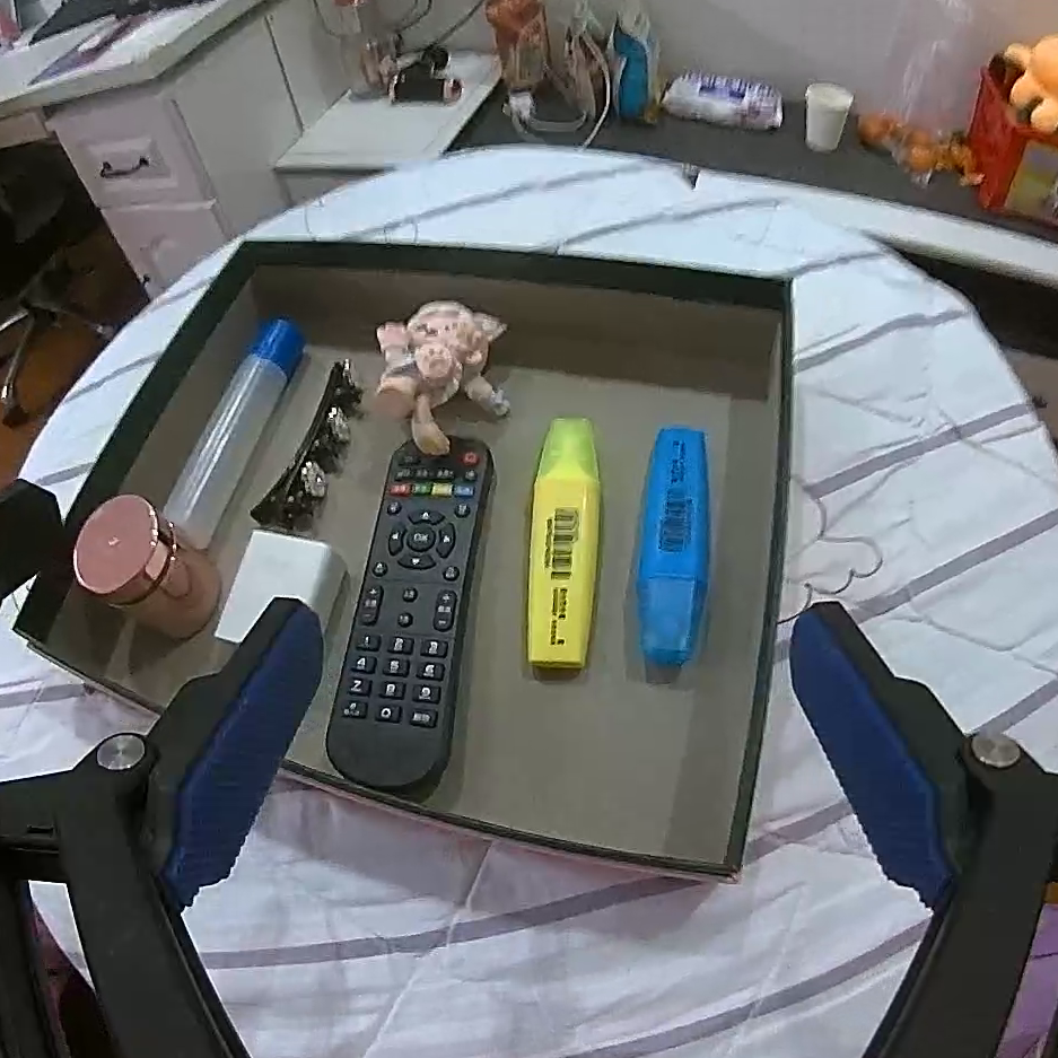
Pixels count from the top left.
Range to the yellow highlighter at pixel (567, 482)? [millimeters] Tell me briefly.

About 275 millimeters.

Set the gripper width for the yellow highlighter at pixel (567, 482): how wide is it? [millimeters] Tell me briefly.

Somewhere near 26 millimeters.

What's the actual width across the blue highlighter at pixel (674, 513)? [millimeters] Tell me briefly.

Best guess: 27 millimeters.

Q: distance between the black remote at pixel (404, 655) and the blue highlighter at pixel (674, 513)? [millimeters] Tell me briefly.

The distance is about 115 millimeters.

